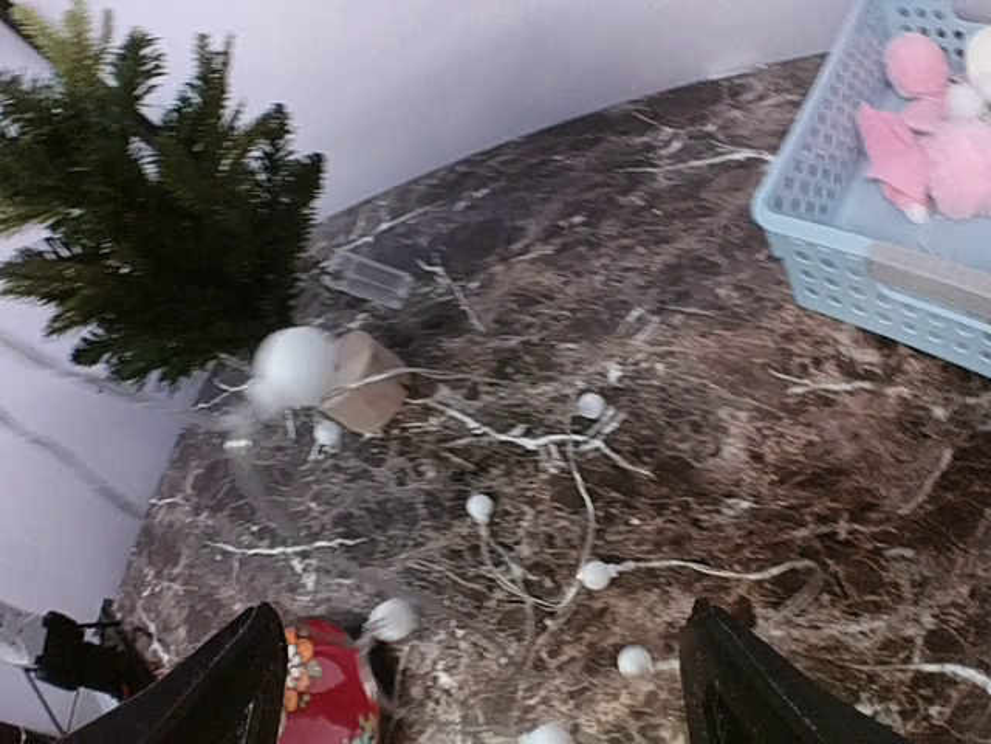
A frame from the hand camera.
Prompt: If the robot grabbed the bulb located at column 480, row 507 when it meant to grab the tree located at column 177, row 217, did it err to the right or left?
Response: Right

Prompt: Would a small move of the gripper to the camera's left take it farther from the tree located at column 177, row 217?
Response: No

